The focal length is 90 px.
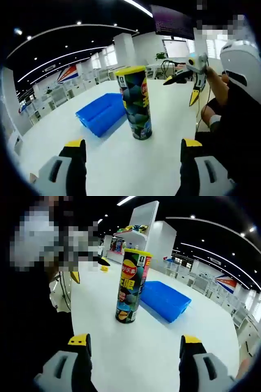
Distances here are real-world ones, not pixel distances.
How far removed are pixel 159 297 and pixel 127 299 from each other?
0.493ft

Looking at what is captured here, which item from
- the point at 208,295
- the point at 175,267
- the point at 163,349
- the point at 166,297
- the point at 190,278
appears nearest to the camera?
the point at 163,349

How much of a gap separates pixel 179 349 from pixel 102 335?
0.228 metres

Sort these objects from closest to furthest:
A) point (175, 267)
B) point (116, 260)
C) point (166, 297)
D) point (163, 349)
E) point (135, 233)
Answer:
point (163, 349), point (166, 297), point (135, 233), point (116, 260), point (175, 267)

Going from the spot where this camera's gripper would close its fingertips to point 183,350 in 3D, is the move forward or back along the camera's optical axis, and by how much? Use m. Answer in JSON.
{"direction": "back", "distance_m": 0.059}

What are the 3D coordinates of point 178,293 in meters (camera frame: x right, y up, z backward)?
(0.225, 0.008, -0.408)

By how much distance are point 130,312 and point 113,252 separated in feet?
4.378

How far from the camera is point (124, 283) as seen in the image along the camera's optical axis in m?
0.206

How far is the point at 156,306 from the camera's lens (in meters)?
0.346

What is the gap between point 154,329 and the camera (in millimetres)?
261

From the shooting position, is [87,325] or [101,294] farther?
[101,294]

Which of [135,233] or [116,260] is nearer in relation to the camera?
[135,233]

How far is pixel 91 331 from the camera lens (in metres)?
0.198

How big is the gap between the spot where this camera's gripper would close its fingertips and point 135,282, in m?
0.111

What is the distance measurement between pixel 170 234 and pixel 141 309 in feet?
12.123

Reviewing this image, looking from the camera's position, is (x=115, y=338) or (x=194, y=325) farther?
(x=194, y=325)

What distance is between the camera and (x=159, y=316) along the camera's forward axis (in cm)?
32.3

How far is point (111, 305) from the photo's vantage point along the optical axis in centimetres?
32.3

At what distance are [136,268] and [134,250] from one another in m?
0.040

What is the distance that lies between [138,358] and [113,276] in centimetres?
58.1

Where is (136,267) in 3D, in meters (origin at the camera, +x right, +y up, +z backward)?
(0.002, 0.058, -0.182)

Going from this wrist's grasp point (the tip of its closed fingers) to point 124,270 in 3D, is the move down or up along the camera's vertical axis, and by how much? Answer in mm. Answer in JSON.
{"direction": "up", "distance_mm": 112}

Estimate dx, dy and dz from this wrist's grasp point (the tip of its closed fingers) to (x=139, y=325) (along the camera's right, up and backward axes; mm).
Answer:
(4, -45, -137)

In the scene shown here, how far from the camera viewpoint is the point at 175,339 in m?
0.228

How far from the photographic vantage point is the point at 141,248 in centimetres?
125.1

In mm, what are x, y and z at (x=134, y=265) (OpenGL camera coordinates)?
(-2, 63, -180)

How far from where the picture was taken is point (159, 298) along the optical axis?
12.58 inches
